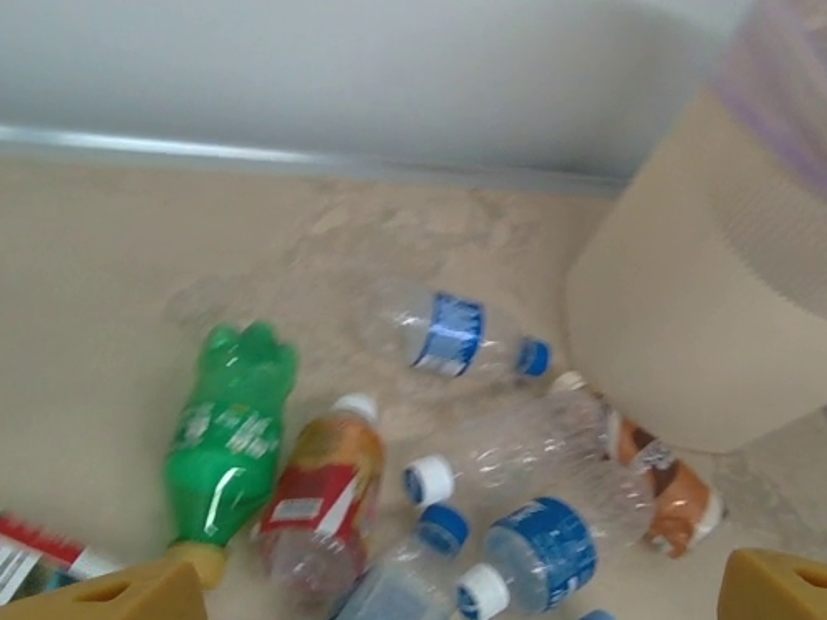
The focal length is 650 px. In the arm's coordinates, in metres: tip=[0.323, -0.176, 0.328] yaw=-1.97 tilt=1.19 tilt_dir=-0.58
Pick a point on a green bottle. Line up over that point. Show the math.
Green bottle: pixel (231, 426)
Going straight down, the gripper lands: below the image
Gap right in the image ~ -0.027 m
Gap up in the image ~ 0.161 m
Image right, in the arm's axes = (cos(yaw), sin(yaw)) = (cos(-1.97), sin(-1.97)) = (-0.389, -0.921)
Image up, in the arm's axes = (-sin(yaw), cos(yaw)) = (0.921, -0.389)
Move = gap right * image right + gap up * image up = -0.027 * (-0.389, -0.921) + 0.161 * (0.921, -0.389) = (0.159, -0.038) m
Target = tip + move = (0.323, -0.176) + (0.159, -0.038) = (0.482, -0.214) m
Distance to move = sqrt(0.159**2 + (-0.038)**2) = 0.163 m
Lined up to begin with (within 0.02 m)? 0.163 >= 0.02, so no
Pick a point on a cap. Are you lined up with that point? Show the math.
Cap: pixel (481, 587)
Going straight down, the gripper lands: below the image
Gap right in the image ~ 0.135 m
Gap up in the image ~ 0.102 m
Image right, in the arm's axes = (cos(yaw), sin(yaw)) = (cos(-1.97), sin(-1.97)) = (-0.389, -0.921)
Image up, in the arm's axes = (-sin(yaw), cos(yaw)) = (0.921, -0.389)
Move = gap right * image right + gap up * image up = 0.135 * (-0.389, -0.921) + 0.102 * (0.921, -0.389) = (0.041, -0.164) m
Target = tip + move = (0.323, -0.176) + (0.041, -0.164) = (0.364, -0.340) m
Distance to move = sqrt(0.041**2 + (-0.164)**2) = 0.169 m
Lined up (within 0.02 m)? 0.169 >= 0.02, so no
